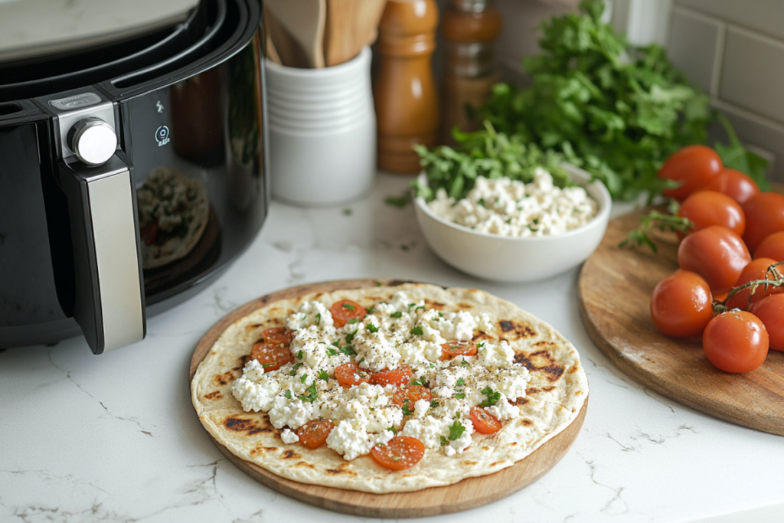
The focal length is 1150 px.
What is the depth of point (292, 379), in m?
0.80
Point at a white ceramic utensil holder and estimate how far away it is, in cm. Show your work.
Pixel: (321, 132)
Edge pixels: (319, 205), (325, 67)
Size in pixels = sqrt((325 - 319)**2 + (205 - 67)**2) = 138 px
True size ~ 12.3 cm
Depth = focal length * true size / size in pixels = 1150 * 12.3 / 138 = 102.5 cm
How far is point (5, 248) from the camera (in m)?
0.74
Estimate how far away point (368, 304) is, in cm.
89.3
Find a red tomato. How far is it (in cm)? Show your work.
Pixel: (714, 256)
Edge pixels: (681, 242), (743, 268)
Size in pixels = sqrt((743 - 681)**2 + (268 - 242)**2) = 67 px
True size ~ 5.2 cm
Depth = focal length * true size / size in pixels = 1150 * 5.2 / 67 = 89.3 cm
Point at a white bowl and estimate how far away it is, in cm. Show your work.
Pixel: (516, 249)
Edge pixels: (432, 249), (603, 233)
Size in pixels = sqrt((603 - 432)**2 + (249 - 233)**2) = 172 px
True size ~ 13.6 cm
Depth = focal length * true size / size in pixels = 1150 * 13.6 / 172 = 90.9 cm
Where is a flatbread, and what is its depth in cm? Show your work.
Pixel: (432, 469)
Edge pixels: (197, 410), (586, 384)
Size in pixels = sqrt((586 - 197)**2 + (410 - 384)**2) = 390 px
True size ~ 26.6 cm
Depth = focal length * true size / size in pixels = 1150 * 26.6 / 390 = 78.4 cm
